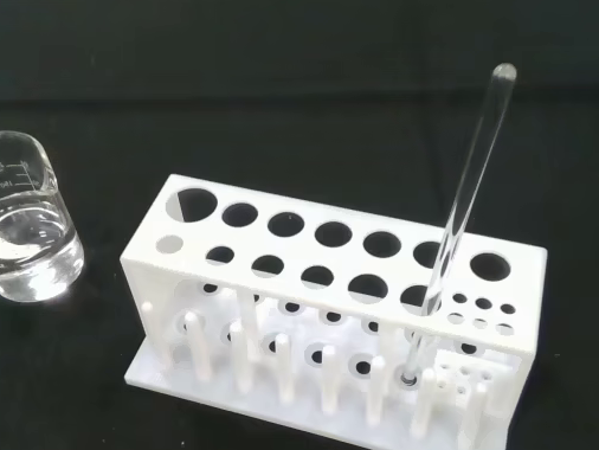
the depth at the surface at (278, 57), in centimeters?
67.6 centimeters from the camera.
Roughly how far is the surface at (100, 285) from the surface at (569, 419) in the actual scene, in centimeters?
Around 31.5 centimeters.
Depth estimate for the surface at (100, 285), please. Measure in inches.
Looks like 19.8 inches.
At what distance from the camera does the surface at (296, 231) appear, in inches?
The camera is 17.1 inches from the surface at (296, 231).
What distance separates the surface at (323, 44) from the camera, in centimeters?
The depth is 68.8 centimeters.
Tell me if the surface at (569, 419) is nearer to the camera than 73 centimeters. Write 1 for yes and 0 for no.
1
